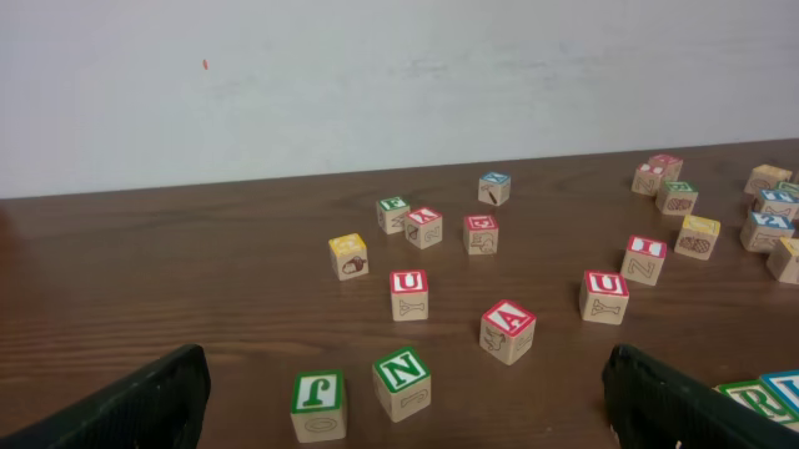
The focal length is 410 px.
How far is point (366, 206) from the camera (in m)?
0.522
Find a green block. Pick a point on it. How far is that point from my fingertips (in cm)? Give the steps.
Where the fingertips would meet: at (398, 368), depth: about 9.5 cm
Green block: at (401, 368), depth: about 26.2 cm
Ahead = object depth - fingertip depth = 26.2 - 9.5 = 16.7 cm
Right of the fingertips: about 0.0 cm
Down from the fingertips: about 5.9 cm
Distance = sqrt(ahead^2 + right^2 + down^2) = sqrt(16.7^2 + 0.0^2 + 5.9^2) = 17.7 cm
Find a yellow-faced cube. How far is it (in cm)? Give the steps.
Position in the image: (347, 247)
Edge pixels: (344, 235), (354, 275)
Size in the image = sqrt((354 - 344)^2 + (275 - 235)^2) = 41 px
True size: about 4.0 cm
Depth = focal length * true size / size in the image = 410 * 4.0 / 41 = 40.0 cm
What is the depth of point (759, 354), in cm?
29.6
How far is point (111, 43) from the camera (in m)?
0.506
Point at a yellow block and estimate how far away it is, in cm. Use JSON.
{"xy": [703, 225], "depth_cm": 39.3}
